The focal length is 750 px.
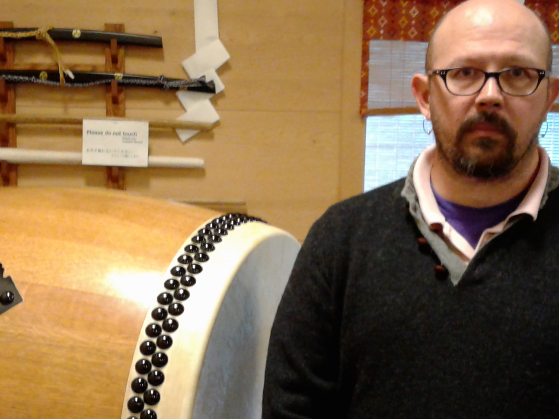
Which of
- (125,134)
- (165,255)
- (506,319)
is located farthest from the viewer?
(125,134)

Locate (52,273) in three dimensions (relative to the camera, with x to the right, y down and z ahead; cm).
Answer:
(-39, 11, 126)

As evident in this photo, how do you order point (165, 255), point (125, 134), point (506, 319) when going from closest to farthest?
point (506, 319) < point (165, 255) < point (125, 134)

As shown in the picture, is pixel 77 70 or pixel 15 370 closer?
pixel 15 370

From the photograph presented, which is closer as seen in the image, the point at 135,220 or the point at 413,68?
the point at 135,220

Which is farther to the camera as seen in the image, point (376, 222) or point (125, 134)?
point (125, 134)

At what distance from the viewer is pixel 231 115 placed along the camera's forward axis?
101 inches

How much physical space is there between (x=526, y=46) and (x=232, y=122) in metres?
1.53

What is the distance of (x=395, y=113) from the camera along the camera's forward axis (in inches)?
101

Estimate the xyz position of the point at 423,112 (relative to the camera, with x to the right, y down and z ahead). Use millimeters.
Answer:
(236, -157, 1265)

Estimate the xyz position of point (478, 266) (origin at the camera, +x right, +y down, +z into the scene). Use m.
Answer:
(0.29, 0.08, 1.10)

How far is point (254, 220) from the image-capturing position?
157 centimetres

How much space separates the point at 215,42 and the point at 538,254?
1673 mm

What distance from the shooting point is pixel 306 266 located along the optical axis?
1200 millimetres

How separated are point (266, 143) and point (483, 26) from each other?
149cm

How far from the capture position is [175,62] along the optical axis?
2558 millimetres

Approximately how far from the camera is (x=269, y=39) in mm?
2576

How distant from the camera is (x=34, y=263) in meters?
1.28

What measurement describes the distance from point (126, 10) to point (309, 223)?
94 centimetres

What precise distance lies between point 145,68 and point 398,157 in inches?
36.8

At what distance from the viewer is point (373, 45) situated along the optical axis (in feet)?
8.47

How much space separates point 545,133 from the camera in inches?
103

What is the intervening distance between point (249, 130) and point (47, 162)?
684 millimetres
